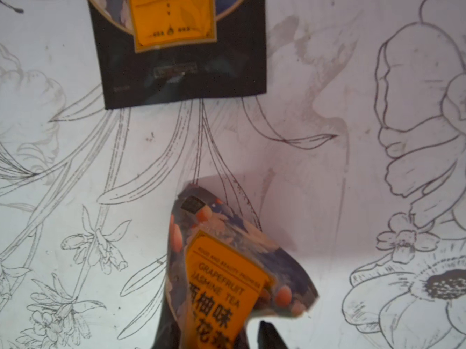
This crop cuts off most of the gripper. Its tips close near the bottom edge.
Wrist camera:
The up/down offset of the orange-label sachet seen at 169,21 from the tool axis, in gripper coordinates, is 108 millimeters up.
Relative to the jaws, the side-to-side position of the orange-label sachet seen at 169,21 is 22 millimeters to the left.
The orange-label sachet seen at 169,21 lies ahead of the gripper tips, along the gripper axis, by 58 millimeters.
